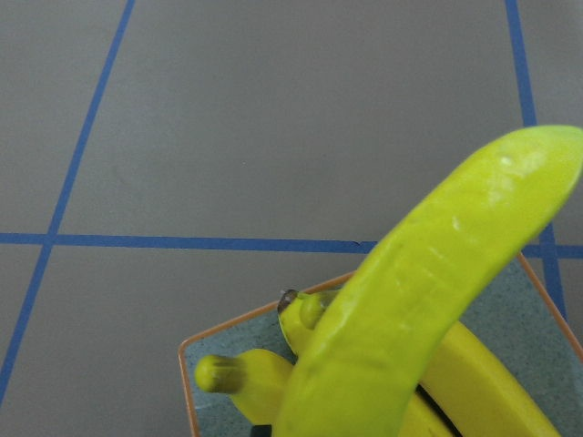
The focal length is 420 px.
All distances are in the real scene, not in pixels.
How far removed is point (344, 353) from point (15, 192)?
0.386 m

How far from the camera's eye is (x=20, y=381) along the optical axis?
329mm

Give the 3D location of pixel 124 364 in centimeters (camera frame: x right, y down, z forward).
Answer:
(-12.7, 11.0, 32.1)

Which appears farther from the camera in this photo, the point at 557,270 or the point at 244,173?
the point at 244,173

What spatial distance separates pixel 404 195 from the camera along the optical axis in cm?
33.6

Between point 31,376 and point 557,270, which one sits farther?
point 31,376

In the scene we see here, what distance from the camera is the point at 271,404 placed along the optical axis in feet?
0.675

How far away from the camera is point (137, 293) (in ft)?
1.120

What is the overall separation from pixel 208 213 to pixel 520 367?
0.250 meters

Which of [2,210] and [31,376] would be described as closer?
[31,376]

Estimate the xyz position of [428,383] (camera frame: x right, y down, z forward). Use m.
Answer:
(0.061, 0.073, 0.188)

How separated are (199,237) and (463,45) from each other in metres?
0.292

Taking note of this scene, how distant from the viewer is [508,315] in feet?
0.776

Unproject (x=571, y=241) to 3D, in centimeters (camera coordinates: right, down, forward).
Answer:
(20.0, 1.5, 30.2)

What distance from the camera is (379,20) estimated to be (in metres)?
0.412

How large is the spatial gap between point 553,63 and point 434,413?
323mm

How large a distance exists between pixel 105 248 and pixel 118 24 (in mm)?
271

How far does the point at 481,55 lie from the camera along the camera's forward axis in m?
0.376

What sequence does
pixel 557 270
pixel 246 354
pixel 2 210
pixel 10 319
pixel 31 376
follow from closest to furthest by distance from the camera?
pixel 246 354 → pixel 557 270 → pixel 31 376 → pixel 10 319 → pixel 2 210

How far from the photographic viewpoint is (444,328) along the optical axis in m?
0.152

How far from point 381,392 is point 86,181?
0.345m

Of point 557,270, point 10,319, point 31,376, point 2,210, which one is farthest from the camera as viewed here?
point 2,210

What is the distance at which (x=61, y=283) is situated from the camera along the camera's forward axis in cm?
35.7
